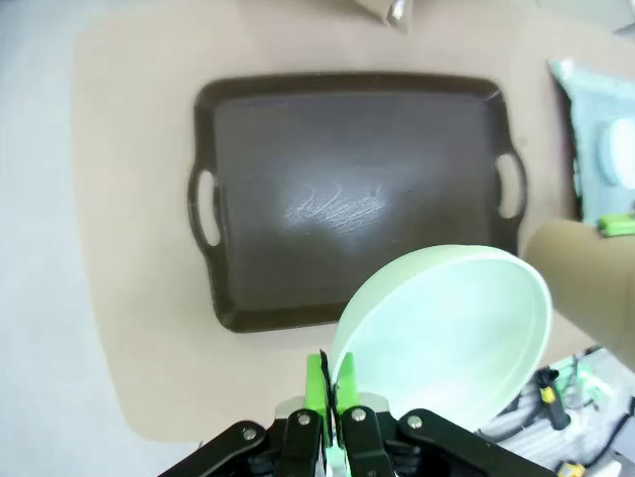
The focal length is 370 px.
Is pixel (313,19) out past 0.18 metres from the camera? yep
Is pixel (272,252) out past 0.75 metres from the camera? nope
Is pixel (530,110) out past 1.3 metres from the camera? nope
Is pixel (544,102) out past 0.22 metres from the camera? yep
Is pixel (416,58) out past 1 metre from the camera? nope
